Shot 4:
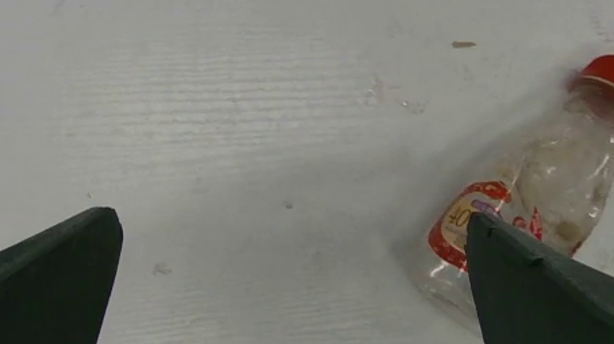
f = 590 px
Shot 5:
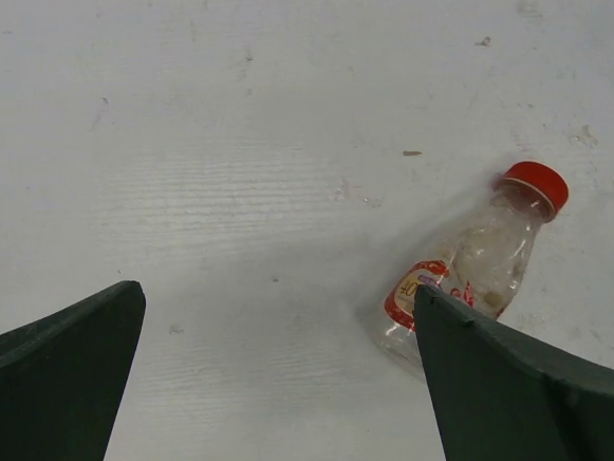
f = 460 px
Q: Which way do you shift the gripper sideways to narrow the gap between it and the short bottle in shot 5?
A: Right.
